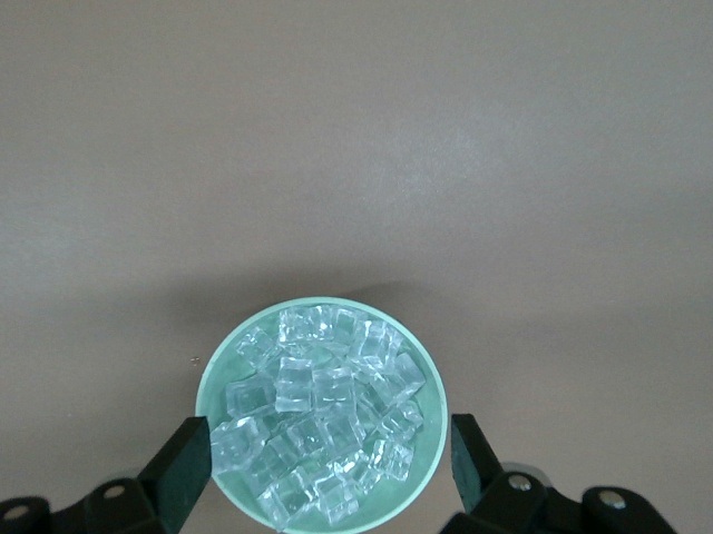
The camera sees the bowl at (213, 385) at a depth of 24 cm.
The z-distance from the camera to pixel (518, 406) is 29 cm.
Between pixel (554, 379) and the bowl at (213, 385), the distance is 21 cm.
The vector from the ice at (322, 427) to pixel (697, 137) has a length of 29 cm.
